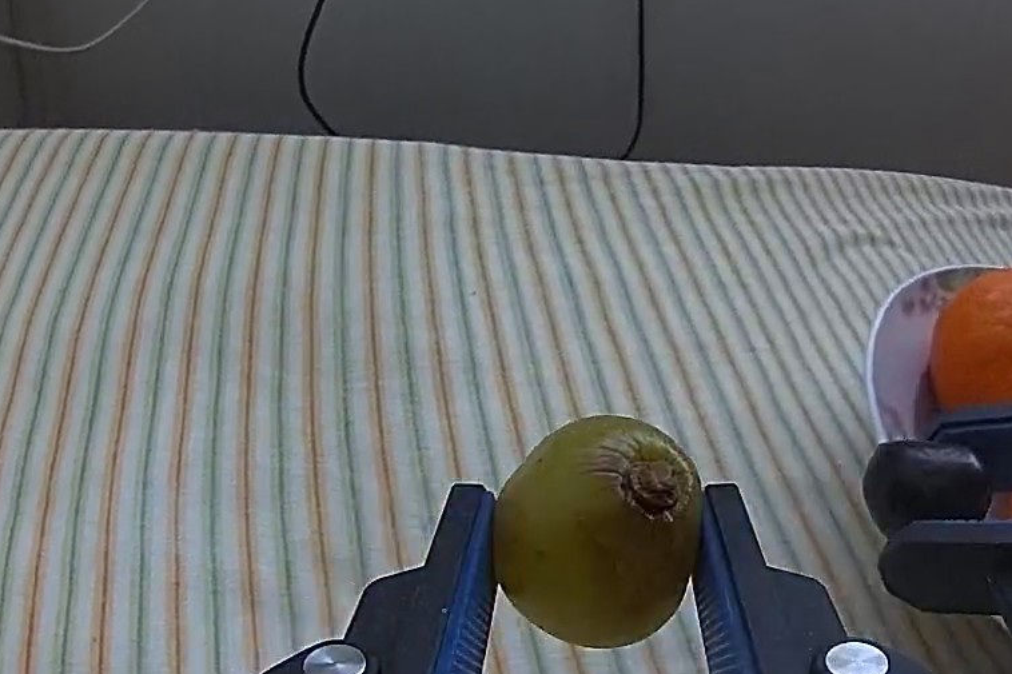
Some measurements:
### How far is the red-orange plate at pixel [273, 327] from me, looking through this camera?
The camera can't see the red-orange plate from here.

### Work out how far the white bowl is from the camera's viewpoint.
243 mm

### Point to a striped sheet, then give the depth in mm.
[76, 373], 198 mm

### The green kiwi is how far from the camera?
101 mm

